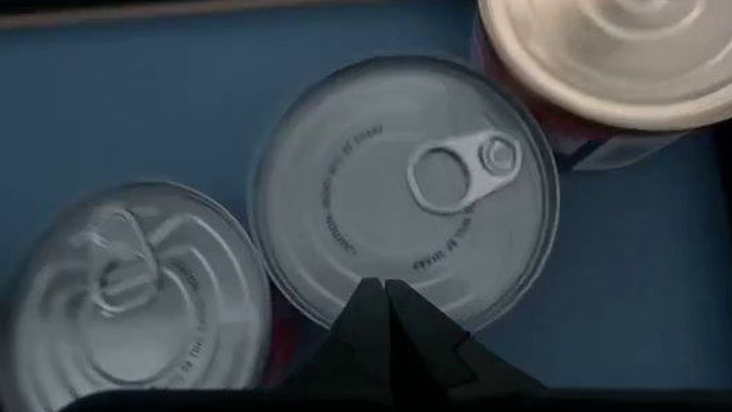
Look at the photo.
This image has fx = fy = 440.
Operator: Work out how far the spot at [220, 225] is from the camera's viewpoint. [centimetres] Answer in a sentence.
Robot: The estimated depth of the spot at [220, 225] from the camera is 13.2 cm.
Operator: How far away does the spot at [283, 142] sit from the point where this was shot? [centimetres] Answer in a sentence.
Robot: The image puts the spot at [283, 142] at a depth of 13.6 cm.
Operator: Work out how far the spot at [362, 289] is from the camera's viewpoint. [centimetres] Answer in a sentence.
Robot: The spot at [362, 289] appears at a camera distance of 9.5 cm.
